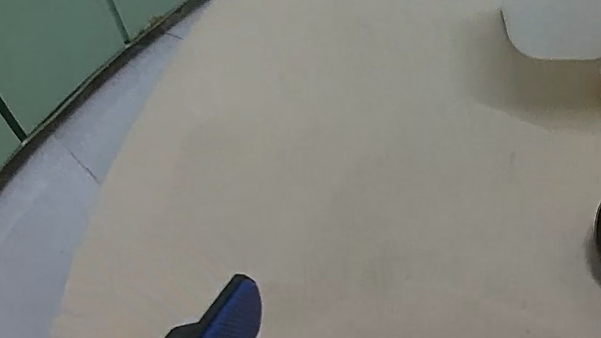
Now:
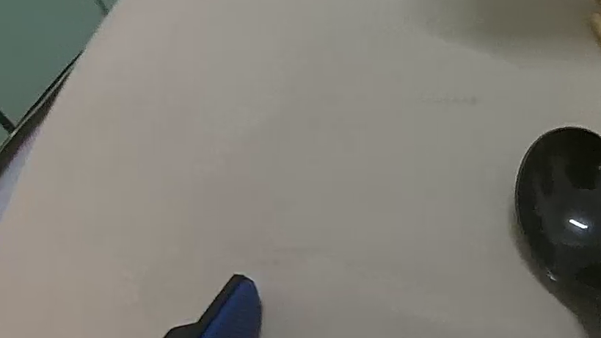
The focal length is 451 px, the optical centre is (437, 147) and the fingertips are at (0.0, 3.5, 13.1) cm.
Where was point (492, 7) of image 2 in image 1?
[522, 80]
